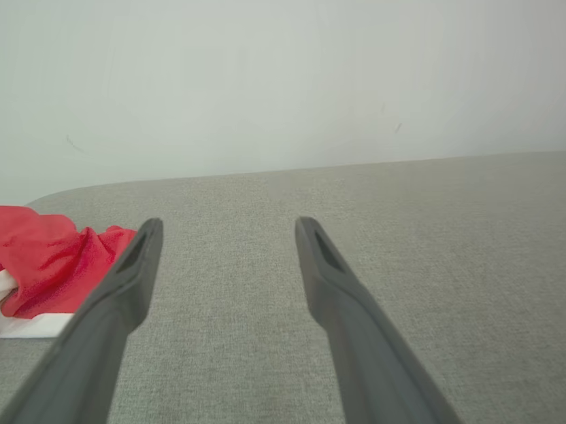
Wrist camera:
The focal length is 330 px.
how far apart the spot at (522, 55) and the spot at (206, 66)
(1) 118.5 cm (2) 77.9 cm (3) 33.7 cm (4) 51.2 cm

(4)

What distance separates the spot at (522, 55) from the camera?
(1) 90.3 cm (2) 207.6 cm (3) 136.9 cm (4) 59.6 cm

(4)

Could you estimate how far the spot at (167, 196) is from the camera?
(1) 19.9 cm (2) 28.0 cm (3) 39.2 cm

(3)

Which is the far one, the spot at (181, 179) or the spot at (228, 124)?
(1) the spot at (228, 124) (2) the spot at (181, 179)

(1)

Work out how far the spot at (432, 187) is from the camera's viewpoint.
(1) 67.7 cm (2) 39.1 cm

(2)

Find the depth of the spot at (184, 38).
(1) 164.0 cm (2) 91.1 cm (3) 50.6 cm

(3)

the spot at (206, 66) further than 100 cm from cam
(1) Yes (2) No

(2)

